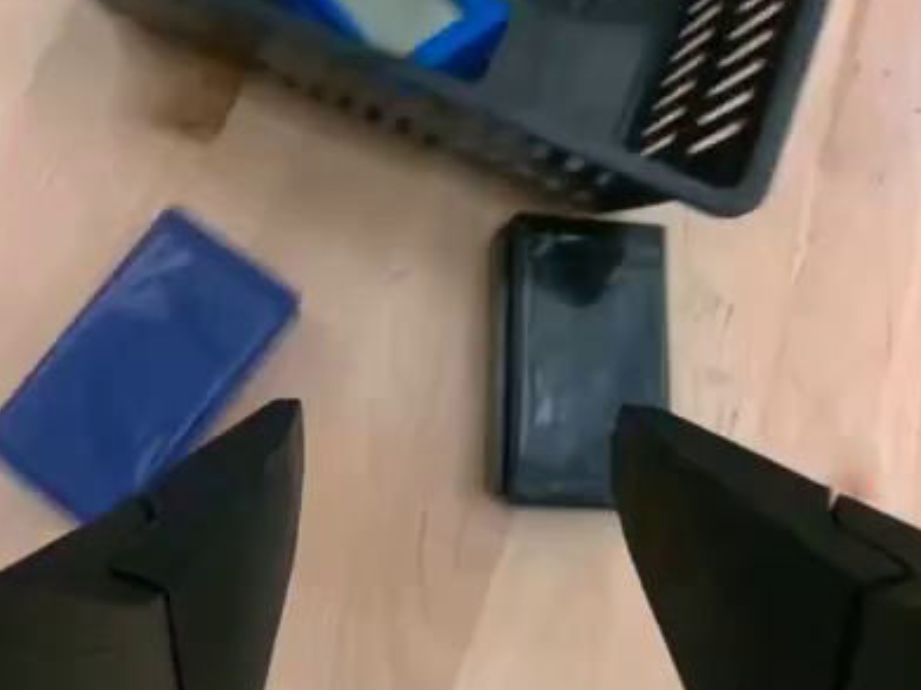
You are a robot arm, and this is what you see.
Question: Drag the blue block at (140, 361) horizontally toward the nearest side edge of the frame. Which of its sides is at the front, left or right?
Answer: Left.

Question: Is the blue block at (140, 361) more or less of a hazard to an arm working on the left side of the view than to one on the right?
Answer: More.

